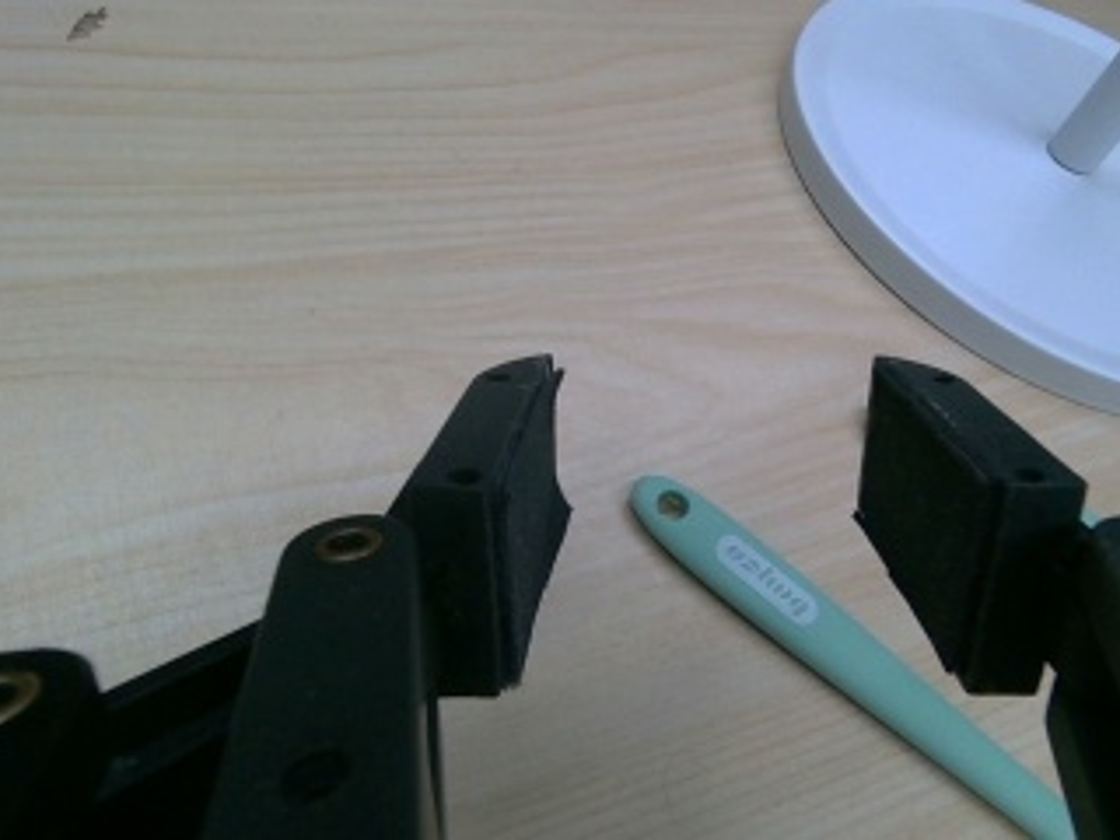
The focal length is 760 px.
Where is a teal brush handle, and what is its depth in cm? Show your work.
Location: (750, 575)
Edge pixels: (834, 682), (872, 637)
Apparent size = sqrt((872 - 834)^2 + (682 - 637)^2) = 59 px
True size: about 1.2 cm
Depth = focal length * true size / apparent size = 760 * 1.2 / 59 = 15.5 cm
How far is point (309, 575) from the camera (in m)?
0.068
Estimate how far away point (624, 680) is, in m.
0.143
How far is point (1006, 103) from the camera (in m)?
0.274
